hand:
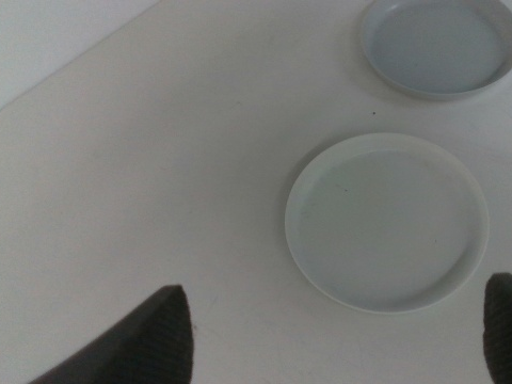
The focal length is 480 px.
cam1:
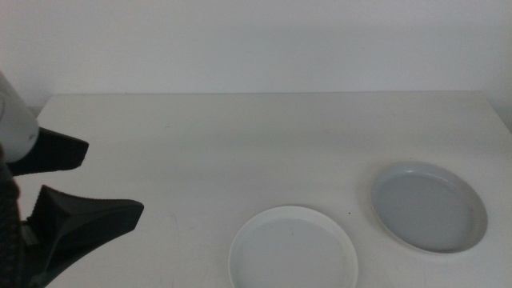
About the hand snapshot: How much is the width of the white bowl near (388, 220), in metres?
0.193
